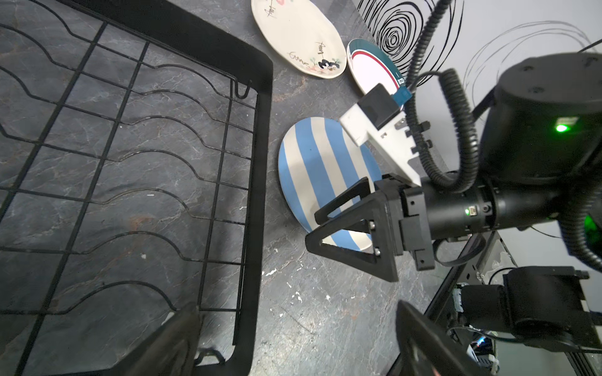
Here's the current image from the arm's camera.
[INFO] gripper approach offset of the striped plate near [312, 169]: 23 cm
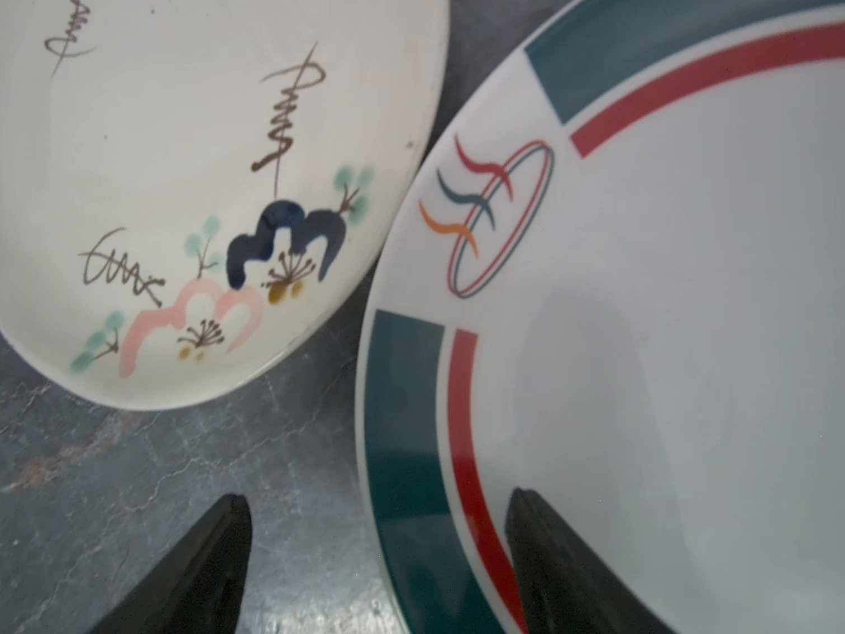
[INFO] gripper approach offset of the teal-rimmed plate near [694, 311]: 2 cm
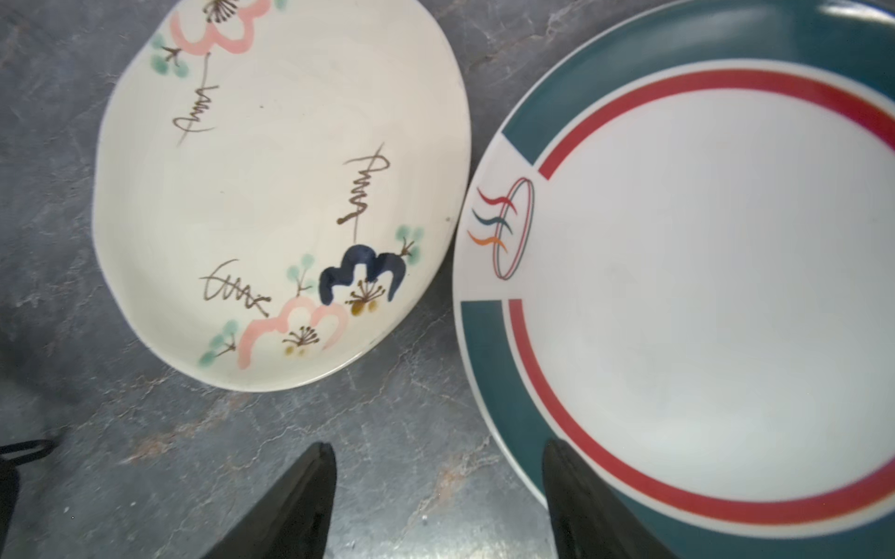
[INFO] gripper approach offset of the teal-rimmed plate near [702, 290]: 5 cm
